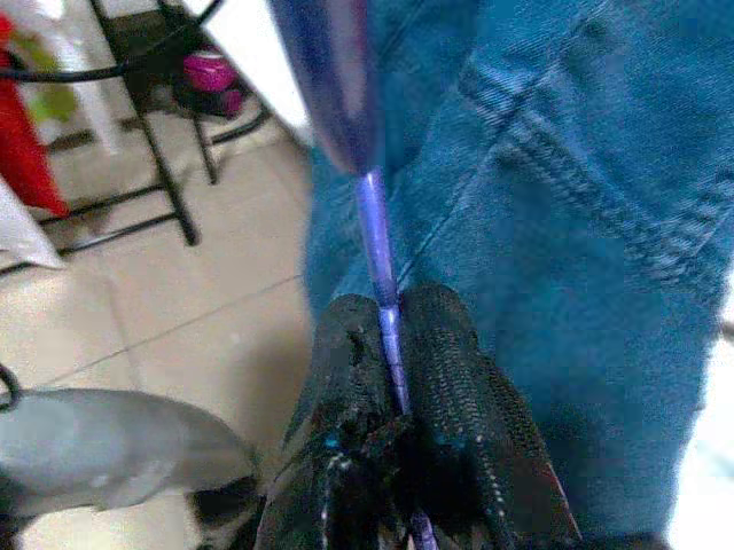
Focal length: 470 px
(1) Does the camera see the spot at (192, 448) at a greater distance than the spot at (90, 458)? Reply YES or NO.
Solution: YES
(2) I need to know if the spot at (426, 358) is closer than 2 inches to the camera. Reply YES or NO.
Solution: NO
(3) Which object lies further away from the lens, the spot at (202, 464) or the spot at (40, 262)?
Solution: For the spot at (202, 464) versus the spot at (40, 262), the deeper object is the spot at (40, 262).
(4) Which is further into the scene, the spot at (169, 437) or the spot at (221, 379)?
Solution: In terms of distance to the camera, between the spot at (169, 437) and the spot at (221, 379) the larger belongs to the spot at (221, 379).
